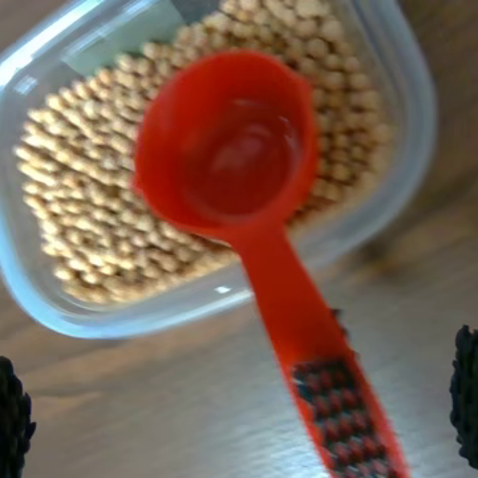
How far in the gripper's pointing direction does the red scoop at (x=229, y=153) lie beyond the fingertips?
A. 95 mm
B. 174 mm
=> A.
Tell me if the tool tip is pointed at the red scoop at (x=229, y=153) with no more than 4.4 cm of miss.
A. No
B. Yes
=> B.
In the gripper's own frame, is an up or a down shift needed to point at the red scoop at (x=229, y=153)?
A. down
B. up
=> B.
